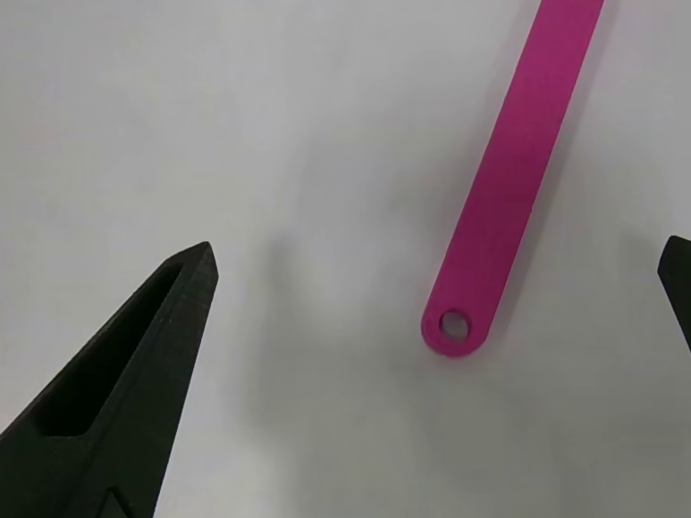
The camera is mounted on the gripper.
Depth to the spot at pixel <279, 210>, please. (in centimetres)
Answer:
Estimated at 17.6 cm.
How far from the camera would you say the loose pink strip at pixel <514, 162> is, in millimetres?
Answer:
I'd say 165 mm.
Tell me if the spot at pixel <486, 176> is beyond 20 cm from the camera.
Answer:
Nope.
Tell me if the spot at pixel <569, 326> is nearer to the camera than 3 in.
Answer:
Nope.
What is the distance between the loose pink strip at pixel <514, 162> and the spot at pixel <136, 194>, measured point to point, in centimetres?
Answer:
About 11.3 cm, straight-line.
